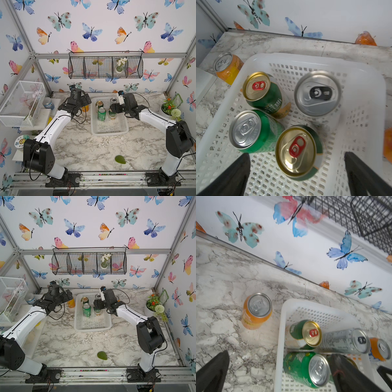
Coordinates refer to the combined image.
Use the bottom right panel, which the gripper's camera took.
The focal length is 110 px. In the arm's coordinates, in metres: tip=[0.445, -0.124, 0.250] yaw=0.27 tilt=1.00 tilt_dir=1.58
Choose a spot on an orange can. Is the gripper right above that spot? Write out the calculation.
Orange can: at (257, 311)
Going straight down, the gripper lands at: (245, 357)
Gap right in the picture ≈ -0.001 m
Gap up in the picture ≈ 0.080 m
Picture right, in the arm's axes = (cos(yaw), sin(yaw)) = (cos(0.27), sin(0.27)) = (0.964, 0.267)
Picture up, in the arm's axes = (-sin(yaw), cos(yaw)) = (-0.267, 0.964)
Move = gap right · picture right + gap up · picture up = -0.001 · (0.964, 0.267) + 0.080 · (-0.267, 0.964) = (-0.022, 0.077) m
New position = tip + move = (0.445, -0.124) + (-0.022, 0.077) = (0.423, -0.047) m
Length of the move = √((-0.022)² + 0.077²) = 0.080 m
Lined up (within 0.02 m)? 0.080 ≥ 0.02, so no
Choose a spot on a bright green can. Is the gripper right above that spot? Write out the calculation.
Bright green can: at (305, 369)
Going straight down, the gripper lands at: (245, 357)
Gap right in the picture ≈ 0.106 m
Gap up in the picture ≈ -0.020 m
Picture right, in the arm's axes = (cos(yaw), sin(yaw)) = (cos(0.27), sin(0.27)) = (0.964, 0.267)
Picture up, in the arm's axes = (-sin(yaw), cos(yaw)) = (-0.267, 0.964)
Move = gap right · picture right + gap up · picture up = 0.106 · (0.964, 0.267) + (-0.020) · (-0.267, 0.964) = (0.108, 0.009) m
New position = tip + move = (0.445, -0.124) + (0.108, 0.009) = (0.553, -0.115) m
Length of the move = √(0.108² + 0.009²) = 0.108 m
Lined up (within 0.02 m)? 0.108 ≥ 0.02, so no
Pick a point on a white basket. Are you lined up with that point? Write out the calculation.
White basket: at (281, 331)
Going straight down, the gripper lands at: (245, 357)
Gap right in the picture ≈ 0.057 m
Gap up in the picture ≈ 0.046 m
Picture right, in the arm's axes = (cos(yaw), sin(yaw)) = (cos(0.27), sin(0.27)) = (0.964, 0.267)
Picture up, in the arm's axes = (-sin(yaw), cos(yaw)) = (-0.267, 0.964)
Move = gap right · picture right + gap up · picture up = 0.057 · (0.964, 0.267) + 0.046 · (-0.267, 0.964) = (0.043, 0.060) m
New position = tip + move = (0.445, -0.124) + (0.043, 0.060) = (0.488, -0.064) m
Length of the move = √(0.043² + 0.060²) = 0.074 m
Lined up (within 0.02 m)? 0.074 ≥ 0.02, so no
